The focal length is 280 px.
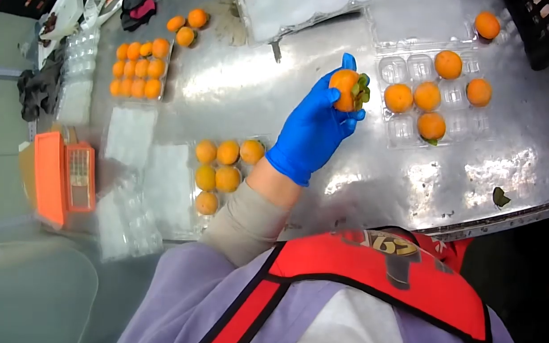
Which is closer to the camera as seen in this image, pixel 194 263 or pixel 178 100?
pixel 194 263

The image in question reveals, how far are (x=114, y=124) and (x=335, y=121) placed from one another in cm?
61.5

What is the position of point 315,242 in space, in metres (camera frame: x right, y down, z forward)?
(0.041, 0.071, 0.265)

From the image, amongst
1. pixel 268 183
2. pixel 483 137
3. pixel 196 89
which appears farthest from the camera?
pixel 196 89

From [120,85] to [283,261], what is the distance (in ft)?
2.14

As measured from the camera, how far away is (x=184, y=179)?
1.966 ft

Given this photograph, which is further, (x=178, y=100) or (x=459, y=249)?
(x=178, y=100)

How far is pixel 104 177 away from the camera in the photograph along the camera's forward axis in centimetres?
69.7

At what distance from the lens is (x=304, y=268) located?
224 mm

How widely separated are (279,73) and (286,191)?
11.11 inches

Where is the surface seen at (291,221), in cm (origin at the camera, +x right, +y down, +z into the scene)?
(3.4, 10.1, 54.7)

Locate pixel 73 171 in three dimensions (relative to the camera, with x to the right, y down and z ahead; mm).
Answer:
(-621, 5, 685)

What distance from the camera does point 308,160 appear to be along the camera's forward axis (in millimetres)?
337

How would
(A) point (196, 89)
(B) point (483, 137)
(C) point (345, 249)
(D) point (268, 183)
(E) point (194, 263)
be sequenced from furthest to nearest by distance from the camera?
(A) point (196, 89), (B) point (483, 137), (D) point (268, 183), (E) point (194, 263), (C) point (345, 249)

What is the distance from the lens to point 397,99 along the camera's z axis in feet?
1.37

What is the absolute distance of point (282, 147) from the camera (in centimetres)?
33.1

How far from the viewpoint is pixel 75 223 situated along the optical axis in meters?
0.83

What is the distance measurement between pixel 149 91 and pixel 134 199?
0.27 meters

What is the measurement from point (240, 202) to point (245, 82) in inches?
11.51

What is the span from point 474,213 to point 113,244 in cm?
88.7

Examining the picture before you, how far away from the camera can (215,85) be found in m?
0.56

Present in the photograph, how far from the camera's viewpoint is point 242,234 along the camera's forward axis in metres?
0.35
